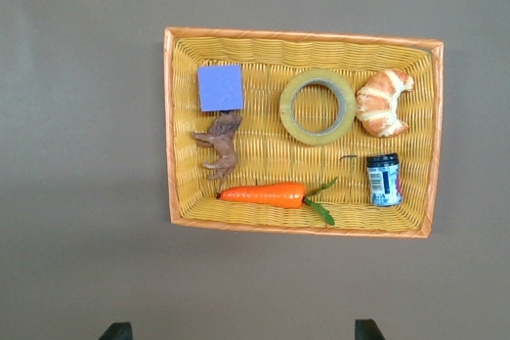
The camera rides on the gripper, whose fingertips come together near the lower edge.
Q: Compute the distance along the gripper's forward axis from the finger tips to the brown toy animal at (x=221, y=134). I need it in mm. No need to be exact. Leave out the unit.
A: 424
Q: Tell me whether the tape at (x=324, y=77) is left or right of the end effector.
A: right
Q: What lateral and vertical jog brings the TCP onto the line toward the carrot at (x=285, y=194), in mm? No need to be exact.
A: right by 39 / up by 2
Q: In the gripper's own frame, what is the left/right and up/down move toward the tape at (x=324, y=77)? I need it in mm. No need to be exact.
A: right by 93 / up by 174
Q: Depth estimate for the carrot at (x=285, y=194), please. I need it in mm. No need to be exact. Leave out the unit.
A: 586
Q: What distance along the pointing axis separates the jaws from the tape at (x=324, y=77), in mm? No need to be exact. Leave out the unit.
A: 399
